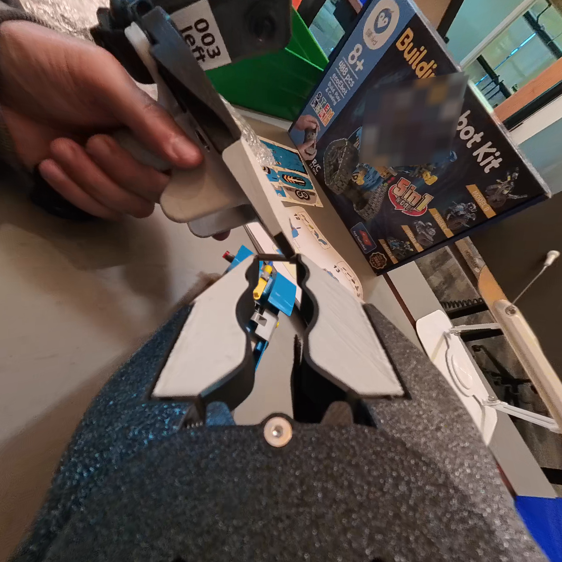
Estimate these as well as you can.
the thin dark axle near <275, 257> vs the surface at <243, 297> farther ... The thin dark axle near <275, 257>.
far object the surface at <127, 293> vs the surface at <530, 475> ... The surface at <530, 475>.
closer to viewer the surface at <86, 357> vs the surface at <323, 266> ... The surface at <86, 357>.
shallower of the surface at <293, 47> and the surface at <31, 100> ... The surface at <31, 100>.
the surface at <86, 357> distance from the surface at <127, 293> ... 0.051 meters.
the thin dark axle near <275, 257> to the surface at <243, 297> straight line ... 0.053 meters.
